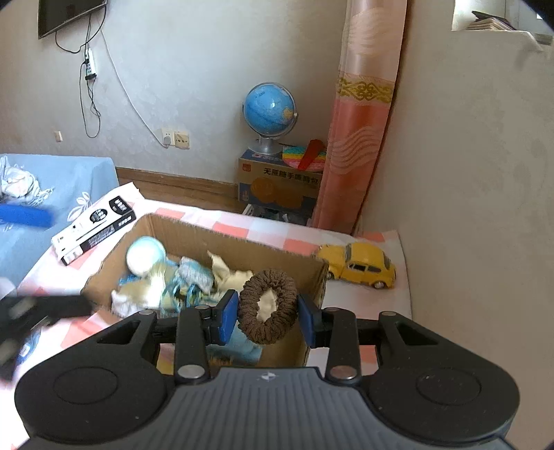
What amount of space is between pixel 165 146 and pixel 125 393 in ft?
4.694

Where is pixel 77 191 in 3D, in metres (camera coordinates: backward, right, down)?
(-0.644, -0.608, -0.145)

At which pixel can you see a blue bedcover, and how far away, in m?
(69,180), 0.625 m

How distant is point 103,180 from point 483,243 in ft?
3.151

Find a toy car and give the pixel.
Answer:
[360, 265]

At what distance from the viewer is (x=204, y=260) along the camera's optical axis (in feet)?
1.029

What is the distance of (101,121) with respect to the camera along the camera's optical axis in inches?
47.67

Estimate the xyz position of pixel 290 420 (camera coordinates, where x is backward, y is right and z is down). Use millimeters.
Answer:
(-42, 4, 37)

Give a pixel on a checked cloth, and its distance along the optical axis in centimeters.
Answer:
(263, 230), 39.3 centimeters

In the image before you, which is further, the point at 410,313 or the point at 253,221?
the point at 253,221

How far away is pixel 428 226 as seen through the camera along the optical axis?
31.0 centimetres

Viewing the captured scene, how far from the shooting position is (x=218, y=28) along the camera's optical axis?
2.642 feet

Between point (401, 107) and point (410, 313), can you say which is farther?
point (401, 107)

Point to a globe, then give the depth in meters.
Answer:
[269,110], 0.839 meters

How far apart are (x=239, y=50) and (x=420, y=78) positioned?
2.626 ft

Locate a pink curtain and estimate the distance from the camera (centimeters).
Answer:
(360, 138), 62.9 centimeters

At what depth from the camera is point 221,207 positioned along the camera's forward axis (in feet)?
4.258

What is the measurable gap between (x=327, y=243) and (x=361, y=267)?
0.083 metres

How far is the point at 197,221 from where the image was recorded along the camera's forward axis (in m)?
0.390

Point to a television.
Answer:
(65, 13)

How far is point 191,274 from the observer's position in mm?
252

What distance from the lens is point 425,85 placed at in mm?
350

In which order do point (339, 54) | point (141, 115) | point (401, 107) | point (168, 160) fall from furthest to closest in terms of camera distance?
point (168, 160) > point (141, 115) > point (339, 54) > point (401, 107)
